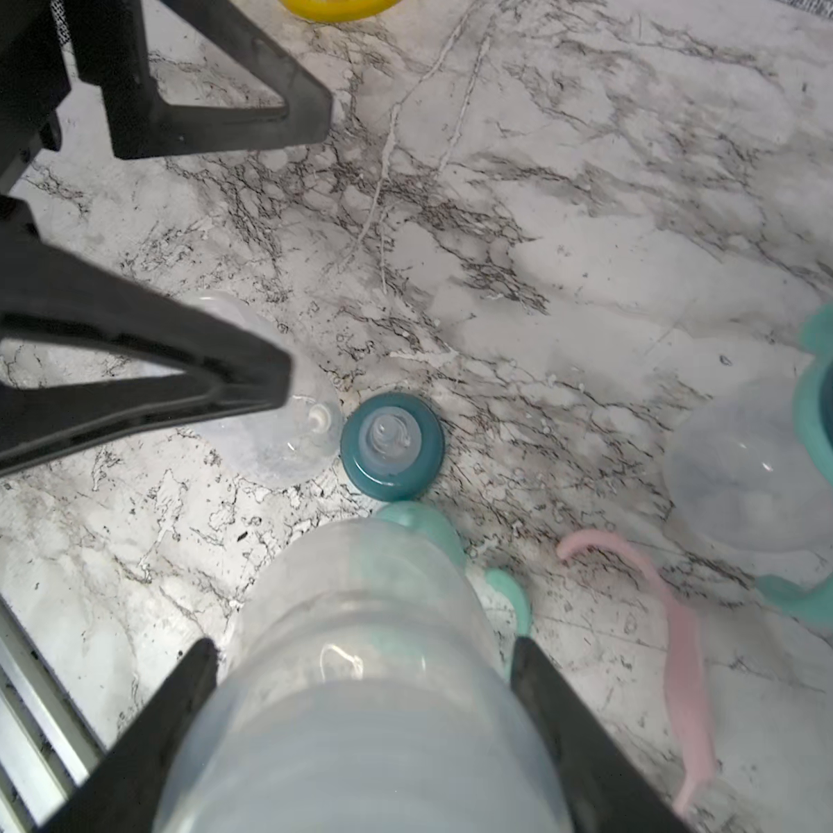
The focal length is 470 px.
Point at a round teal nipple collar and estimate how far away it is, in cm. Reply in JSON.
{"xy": [393, 448], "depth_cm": 28.7}
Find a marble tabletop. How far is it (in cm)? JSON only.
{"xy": [582, 216], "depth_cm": 34.8}
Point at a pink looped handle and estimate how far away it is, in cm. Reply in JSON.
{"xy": [675, 648], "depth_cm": 26.0}
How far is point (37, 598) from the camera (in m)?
0.319
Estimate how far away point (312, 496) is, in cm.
31.4
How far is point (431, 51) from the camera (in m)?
0.415
